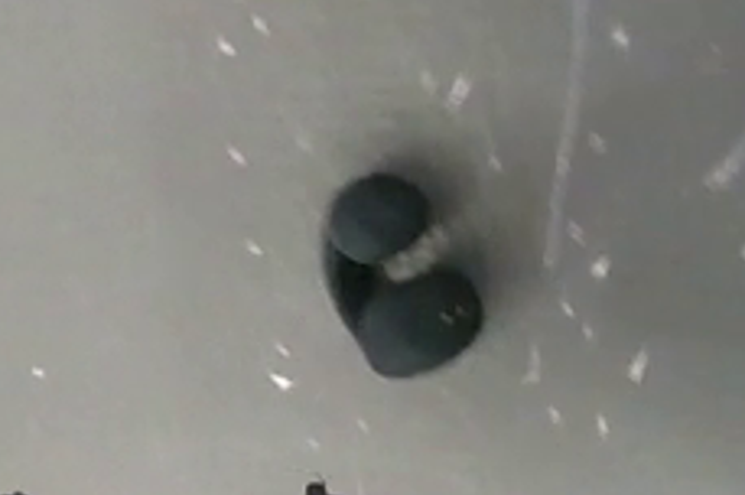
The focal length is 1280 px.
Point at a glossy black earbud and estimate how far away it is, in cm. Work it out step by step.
Position in the image: (414, 324)
Endpoints: (345, 186), (442, 363)
Span in pixels = sqrt((442 - 345)^2 + (363 - 186)^2) = 202 px
Actual span: about 2.7 cm
Depth = focal length * actual span / span in pixels = 1280 * 2.7 / 202 = 17.1 cm
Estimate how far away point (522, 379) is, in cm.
17.1
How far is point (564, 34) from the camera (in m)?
0.147
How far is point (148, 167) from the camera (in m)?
0.196
